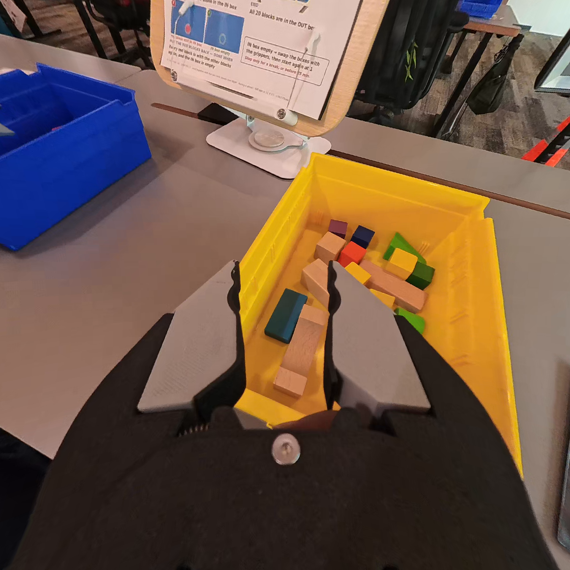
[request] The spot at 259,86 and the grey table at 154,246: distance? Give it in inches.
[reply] approx 10.5 inches
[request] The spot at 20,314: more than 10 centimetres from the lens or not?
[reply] Yep
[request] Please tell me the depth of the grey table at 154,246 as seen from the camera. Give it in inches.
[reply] It's roughly 13.4 inches from the lens.
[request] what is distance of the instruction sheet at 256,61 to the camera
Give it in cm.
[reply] Its depth is about 32.4 centimetres.
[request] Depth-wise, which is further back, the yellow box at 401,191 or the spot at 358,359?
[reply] Probably the yellow box at 401,191.
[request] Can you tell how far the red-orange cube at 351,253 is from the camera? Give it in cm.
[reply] Maybe 31.5 centimetres.
